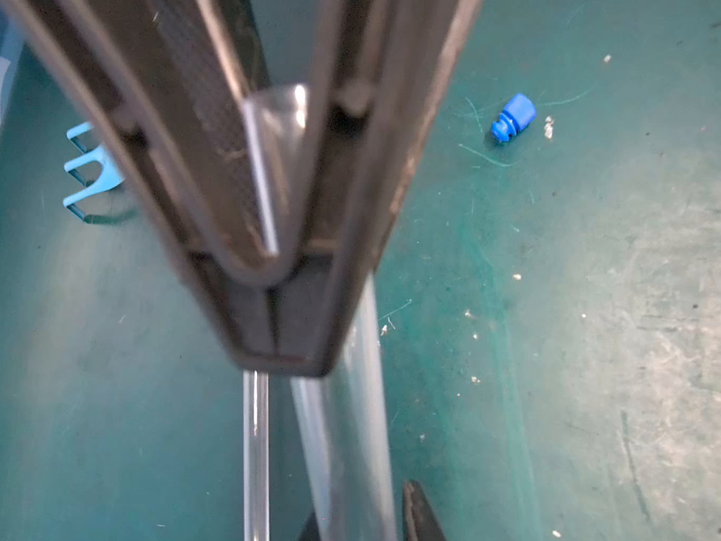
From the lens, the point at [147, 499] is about 0.248 m away.
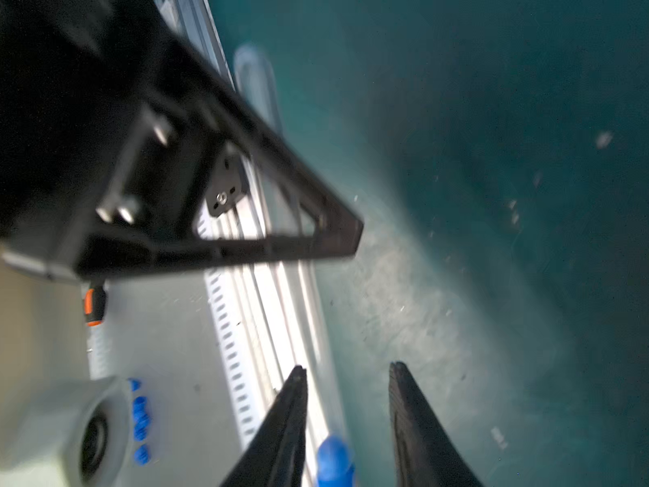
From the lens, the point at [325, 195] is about 0.092 m away.
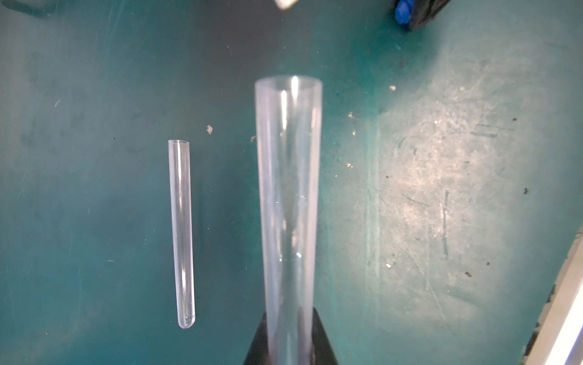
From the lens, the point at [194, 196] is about 0.173 m away.
